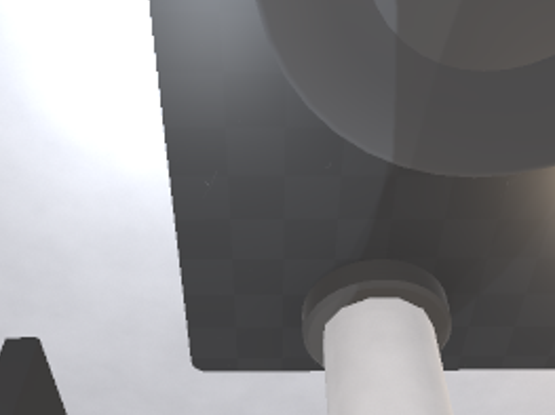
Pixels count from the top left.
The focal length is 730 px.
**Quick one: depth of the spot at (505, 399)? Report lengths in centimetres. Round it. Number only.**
51

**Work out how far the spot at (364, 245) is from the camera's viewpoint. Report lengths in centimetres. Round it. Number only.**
41

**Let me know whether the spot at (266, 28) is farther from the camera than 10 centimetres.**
Yep.

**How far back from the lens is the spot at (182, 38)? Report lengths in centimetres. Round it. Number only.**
33

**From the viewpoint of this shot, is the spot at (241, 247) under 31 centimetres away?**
Nope.

